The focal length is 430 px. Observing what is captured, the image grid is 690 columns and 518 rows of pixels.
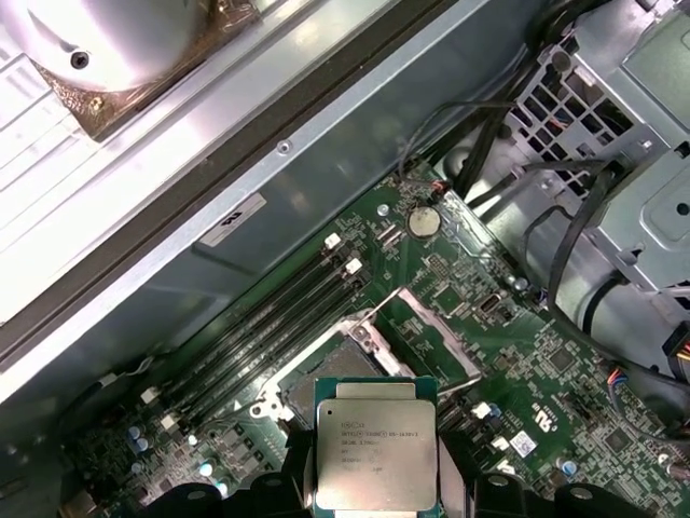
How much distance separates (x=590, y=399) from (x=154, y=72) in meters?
0.373

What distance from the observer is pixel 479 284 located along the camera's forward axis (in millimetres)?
276

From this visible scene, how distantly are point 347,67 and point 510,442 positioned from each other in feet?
0.782

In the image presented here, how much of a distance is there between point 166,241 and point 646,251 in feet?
0.665

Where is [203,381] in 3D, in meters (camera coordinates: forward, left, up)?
(0.274, 0.092, -0.075)

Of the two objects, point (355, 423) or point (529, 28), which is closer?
point (355, 423)

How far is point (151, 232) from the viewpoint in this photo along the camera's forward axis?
0.133 m

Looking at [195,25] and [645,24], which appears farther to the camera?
[195,25]

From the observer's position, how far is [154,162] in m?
0.316

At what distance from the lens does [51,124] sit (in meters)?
0.324

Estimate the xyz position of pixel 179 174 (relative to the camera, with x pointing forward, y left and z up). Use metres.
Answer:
(0.312, 0.122, 0.067)

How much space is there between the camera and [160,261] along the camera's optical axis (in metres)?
0.133

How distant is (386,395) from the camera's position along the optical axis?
0.153 metres

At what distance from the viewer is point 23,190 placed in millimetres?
319

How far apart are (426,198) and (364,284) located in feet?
0.233

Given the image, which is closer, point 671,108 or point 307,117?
point 307,117

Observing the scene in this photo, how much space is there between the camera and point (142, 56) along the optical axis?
300mm

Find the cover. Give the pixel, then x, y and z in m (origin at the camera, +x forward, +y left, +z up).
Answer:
(443, 337), at (0.272, -0.063, -0.046)
